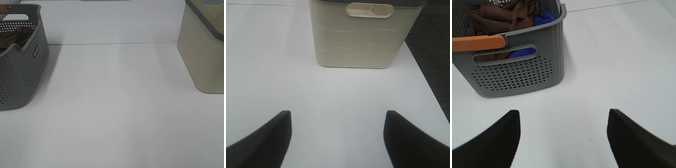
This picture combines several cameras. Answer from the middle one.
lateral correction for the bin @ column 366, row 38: 6.0 centimetres right
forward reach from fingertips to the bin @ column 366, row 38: 24.5 centimetres
